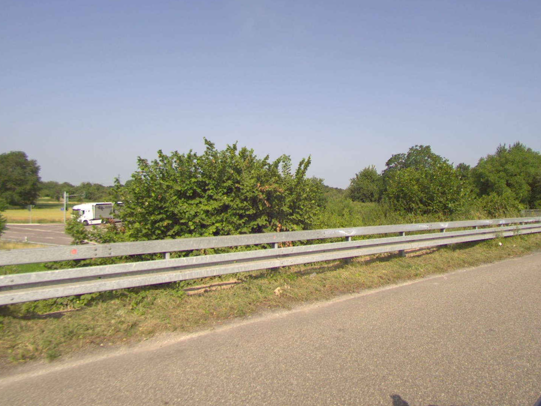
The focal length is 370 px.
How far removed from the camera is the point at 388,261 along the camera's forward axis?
8559mm

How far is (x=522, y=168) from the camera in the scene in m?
53.8

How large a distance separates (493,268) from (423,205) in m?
7.10

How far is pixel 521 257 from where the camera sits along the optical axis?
10.2m

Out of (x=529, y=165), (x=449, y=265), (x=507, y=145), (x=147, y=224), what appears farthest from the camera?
(x=507, y=145)

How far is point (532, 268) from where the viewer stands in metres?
8.55

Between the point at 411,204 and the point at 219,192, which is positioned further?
the point at 411,204

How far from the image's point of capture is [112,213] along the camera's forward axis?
10.1 m

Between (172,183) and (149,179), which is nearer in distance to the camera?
(149,179)

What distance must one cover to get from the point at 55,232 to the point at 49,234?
166 cm

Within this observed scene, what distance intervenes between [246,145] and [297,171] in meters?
1.73

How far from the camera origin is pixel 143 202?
9263mm

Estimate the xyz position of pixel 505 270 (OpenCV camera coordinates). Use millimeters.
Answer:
(5118, 1405, 8197)

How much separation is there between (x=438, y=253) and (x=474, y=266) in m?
1.04

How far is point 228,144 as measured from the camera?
999 cm

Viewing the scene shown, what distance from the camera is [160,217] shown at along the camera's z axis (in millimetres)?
9311

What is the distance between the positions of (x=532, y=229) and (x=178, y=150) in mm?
12635

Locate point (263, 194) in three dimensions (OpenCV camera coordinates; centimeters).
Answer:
(-19, -20, 929)

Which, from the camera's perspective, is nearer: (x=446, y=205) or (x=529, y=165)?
(x=446, y=205)

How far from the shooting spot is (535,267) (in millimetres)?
8566

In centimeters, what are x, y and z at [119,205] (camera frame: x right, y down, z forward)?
(-428, 5, 1043)

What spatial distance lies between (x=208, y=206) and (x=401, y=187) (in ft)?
31.6

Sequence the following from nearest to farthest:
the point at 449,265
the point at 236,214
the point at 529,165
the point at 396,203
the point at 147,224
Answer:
the point at 449,265 < the point at 147,224 < the point at 236,214 < the point at 396,203 < the point at 529,165
